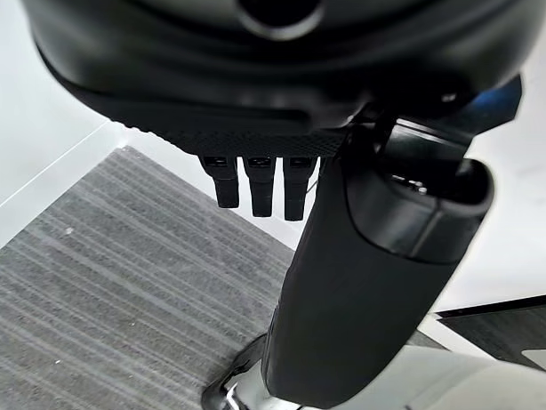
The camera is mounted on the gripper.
<question>Give me the depth of the spot at (x=186, y=363).
Options: 506mm | 892mm</question>
<answer>506mm</answer>
<question>Give me the depth of the spot at (x=165, y=384).
Options: 484mm | 127mm | 248mm | 65mm</question>
<answer>484mm</answer>
<question>Give me the depth of the spot at (x=148, y=300).
Options: 530mm | 932mm</question>
<answer>530mm</answer>
<question>Give me the depth of the spot at (x=133, y=236).
Options: 1233mm | 264mm | 571mm | 2664mm</question>
<answer>571mm</answer>
